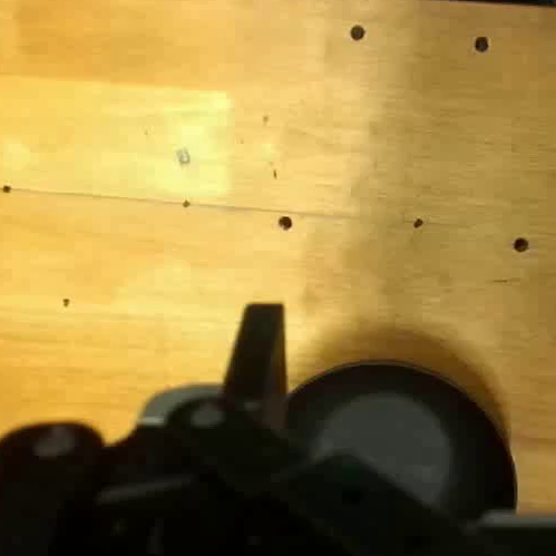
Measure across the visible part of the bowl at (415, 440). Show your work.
Physical size ~ 15.2 cm
Edge pixels: (303, 383), (515, 476)
Apparent size = sqrt((515 - 303)**2 + (476 - 383)**2) = 232 px
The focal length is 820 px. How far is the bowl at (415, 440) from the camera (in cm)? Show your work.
Depth = focal length * physical size / apparent size = 820 * 15.2 / 232 = 53.7 cm
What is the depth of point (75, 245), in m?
0.58
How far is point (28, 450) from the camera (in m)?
0.10
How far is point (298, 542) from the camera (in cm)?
9.0
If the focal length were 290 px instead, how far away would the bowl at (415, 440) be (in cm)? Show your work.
Depth = focal length * physical size / apparent size = 290 * 15.2 / 232 = 19.0 cm
